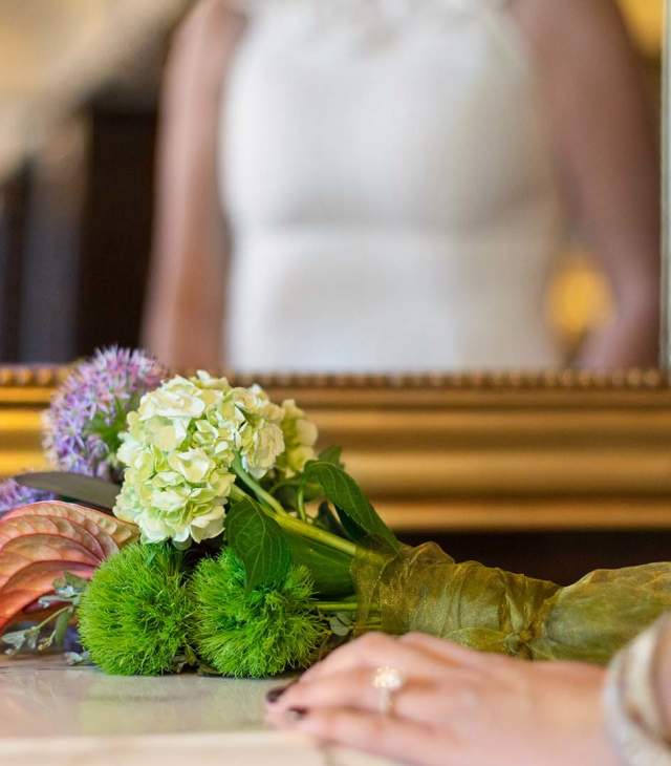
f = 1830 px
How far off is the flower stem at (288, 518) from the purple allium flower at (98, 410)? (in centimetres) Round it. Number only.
15
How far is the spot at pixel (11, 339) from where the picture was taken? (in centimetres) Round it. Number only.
139
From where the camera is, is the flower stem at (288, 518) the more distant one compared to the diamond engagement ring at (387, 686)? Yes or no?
Yes
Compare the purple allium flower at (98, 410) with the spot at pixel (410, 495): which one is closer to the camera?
purple allium flower at (98, 410)
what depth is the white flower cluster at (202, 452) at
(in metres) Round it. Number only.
0.93
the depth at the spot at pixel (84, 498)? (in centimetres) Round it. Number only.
102
